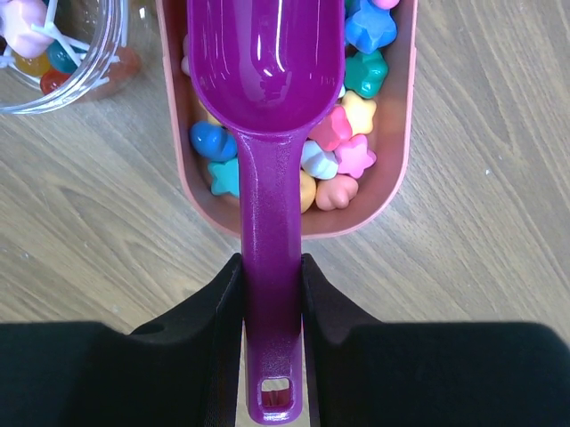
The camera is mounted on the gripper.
Query: Does the spot at pixel (54, 40) fall at a range of less than 8.1 cm from the camera? (yes/no)
Result: no
Query: how far apart the spot at pixel (443, 52) and the spot at pixel (556, 255)
Report lengths in centimetres. Leave out the unit.
Result: 16.7
Query: For the spot at pixel (44, 81) and the spot at pixel (90, 75), whose distance to the camera is larger?
Result: spot at pixel (44, 81)
Query: Tell which is farther away: the spot at pixel (231, 205) or the spot at pixel (556, 255).
Result: spot at pixel (556, 255)
Query: At what distance from the camera does the spot at pixel (443, 52) appear (centimetres)? Leave out the unit.
Result: 18.6
Query: please estimate depth for the spot at pixel (305, 158)
Report lengths in centimetres. Leave out the unit.
Result: 17.5
